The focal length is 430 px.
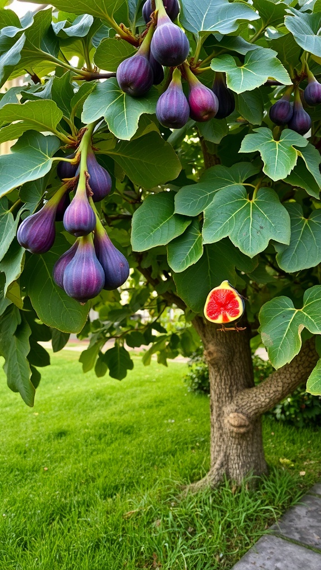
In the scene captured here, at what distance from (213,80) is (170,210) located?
299 millimetres

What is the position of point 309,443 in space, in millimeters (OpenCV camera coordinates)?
(1170, 1249, 3408)

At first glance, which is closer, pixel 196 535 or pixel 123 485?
pixel 196 535

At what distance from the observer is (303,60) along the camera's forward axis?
3.33 feet

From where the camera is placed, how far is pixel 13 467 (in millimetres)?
2980

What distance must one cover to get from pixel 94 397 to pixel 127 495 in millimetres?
2583

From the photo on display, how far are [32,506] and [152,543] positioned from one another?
79 cm

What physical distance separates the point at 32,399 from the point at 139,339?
121cm

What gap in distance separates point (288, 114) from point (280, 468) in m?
2.29

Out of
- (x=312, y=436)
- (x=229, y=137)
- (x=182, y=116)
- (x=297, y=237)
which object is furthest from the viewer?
(x=312, y=436)

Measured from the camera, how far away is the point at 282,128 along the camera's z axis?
1168mm

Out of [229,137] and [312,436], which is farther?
[312,436]

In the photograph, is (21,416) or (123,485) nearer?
(123,485)

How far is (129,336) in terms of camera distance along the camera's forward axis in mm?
2385

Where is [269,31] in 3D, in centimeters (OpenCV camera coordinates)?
(27, -63, 108)

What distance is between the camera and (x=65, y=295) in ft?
3.26

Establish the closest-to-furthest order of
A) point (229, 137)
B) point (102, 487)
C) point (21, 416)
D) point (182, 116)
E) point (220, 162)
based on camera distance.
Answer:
point (182, 116), point (229, 137), point (220, 162), point (102, 487), point (21, 416)

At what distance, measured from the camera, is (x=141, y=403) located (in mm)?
4594

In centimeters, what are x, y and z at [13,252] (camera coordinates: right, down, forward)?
(-30, -7, 88)

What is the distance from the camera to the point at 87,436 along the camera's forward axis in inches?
140

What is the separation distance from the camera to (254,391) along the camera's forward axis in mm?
2199

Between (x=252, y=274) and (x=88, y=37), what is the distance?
2.79 feet

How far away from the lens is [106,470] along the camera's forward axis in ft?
9.26
